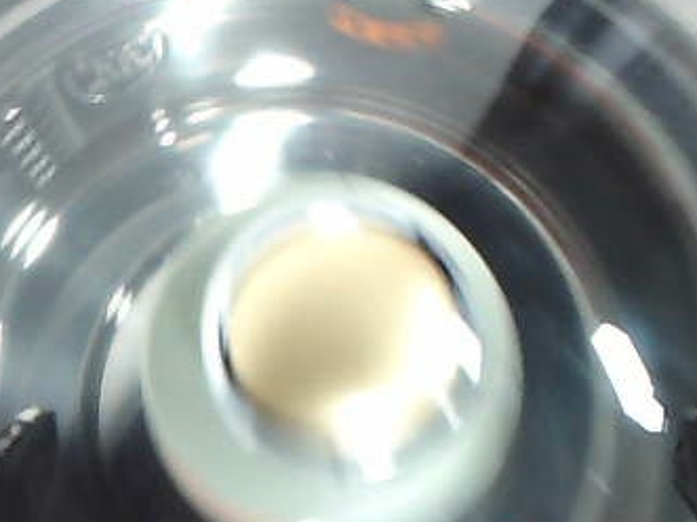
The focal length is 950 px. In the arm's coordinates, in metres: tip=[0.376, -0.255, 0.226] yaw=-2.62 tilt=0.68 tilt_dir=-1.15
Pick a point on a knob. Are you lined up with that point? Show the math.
Knob: pixel (348, 342)
Where the gripper would land if lowered vertically: (356, 465)
Offset right in the image ≈ -0.003 m
Offset up in the image ≈ 0.019 m
Image right, in the arm's axes = (cos(yaw), sin(yaw)) = (cos(-2.62), sin(-2.62)) = (-0.867, -0.498)
Image up, in the arm's axes = (-sin(yaw), cos(yaw)) = (0.498, -0.867)
Move = offset right · image right + offset up · image up = -0.003 · (-0.867, -0.498) + 0.019 · (0.498, -0.867) = (0.012, -0.015) m
New position = tip + move = (0.376, -0.255) + (0.012, -0.015) = (0.388, -0.270) m
Length of the move = √(0.012² + (-0.015)²) = 0.019 m
Lined up (within 0.02 m)? 0.019 < 0.02, so yes
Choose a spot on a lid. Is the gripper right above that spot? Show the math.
Lid: pixel (104, 118)
Where the gripper would land if lowered vertically: (356, 465)
Offset right in the image ≈ -0.065 m
Offset up in the image ≈ 0.099 m
Image right, in the arm's axes = (cos(yaw), sin(yaw)) = (cos(-2.62), sin(-2.62)) = (-0.867, -0.498)
Image up, in the arm's axes = (-sin(yaw), cos(yaw)) = (0.498, -0.867)
Move = offset right · image right + offset up · image up = -0.065 · (-0.867, -0.498) + 0.099 · (0.498, -0.867) = (0.106, -0.053) m
New position = tip + move = (0.376, -0.255) + (0.106, -0.053) = (0.482, -0.308) m
Length of the move = √(0.106² + (-0.053)²) = 0.119 m
Lined up (within 0.02 m)? 0.119 ≥ 0.02, so no
